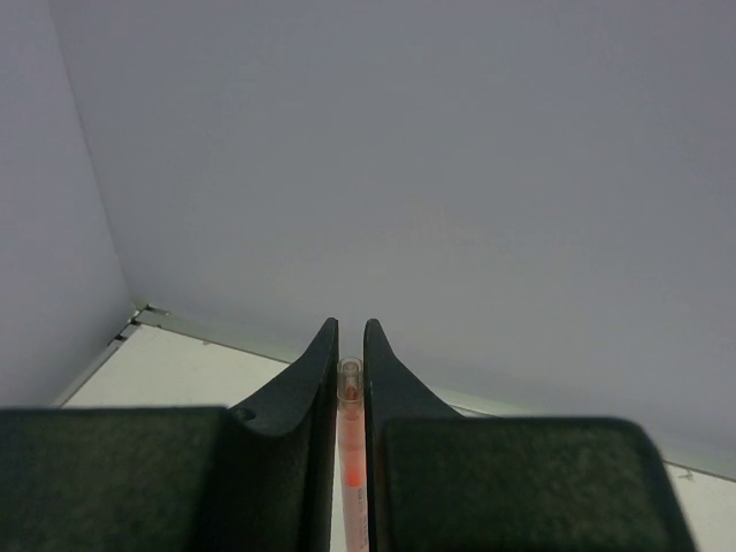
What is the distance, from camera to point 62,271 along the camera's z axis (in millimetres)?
482

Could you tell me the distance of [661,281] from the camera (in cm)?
39.1

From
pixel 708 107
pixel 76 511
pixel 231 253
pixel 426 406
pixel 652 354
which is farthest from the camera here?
pixel 231 253

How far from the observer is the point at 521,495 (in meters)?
0.033

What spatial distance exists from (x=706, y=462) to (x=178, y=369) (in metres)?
0.603

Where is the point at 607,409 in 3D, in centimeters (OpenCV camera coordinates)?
(25.9, 14.6, 49.6)

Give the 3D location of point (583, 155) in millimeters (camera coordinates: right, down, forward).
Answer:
(162, -96, 345)

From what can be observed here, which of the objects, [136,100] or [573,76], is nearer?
[573,76]

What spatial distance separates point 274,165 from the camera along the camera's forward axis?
1.373 ft

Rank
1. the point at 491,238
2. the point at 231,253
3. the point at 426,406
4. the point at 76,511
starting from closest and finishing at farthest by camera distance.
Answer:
the point at 76,511 < the point at 426,406 < the point at 491,238 < the point at 231,253

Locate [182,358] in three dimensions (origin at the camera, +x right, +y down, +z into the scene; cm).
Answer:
(-23.0, 9.4, 53.1)

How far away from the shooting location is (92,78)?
416mm

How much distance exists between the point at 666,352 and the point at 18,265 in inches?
25.08

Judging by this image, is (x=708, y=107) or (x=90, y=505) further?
(x=708, y=107)

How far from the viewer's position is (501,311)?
0.453m

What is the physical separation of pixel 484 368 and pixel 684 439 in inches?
9.28

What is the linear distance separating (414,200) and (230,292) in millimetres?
263

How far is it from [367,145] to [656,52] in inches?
8.52

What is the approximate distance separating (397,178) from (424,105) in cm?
6.8

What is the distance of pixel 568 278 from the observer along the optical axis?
412 millimetres

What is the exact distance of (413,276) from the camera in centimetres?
45.4

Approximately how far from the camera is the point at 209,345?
55.4 cm

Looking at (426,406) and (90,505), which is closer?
(90,505)
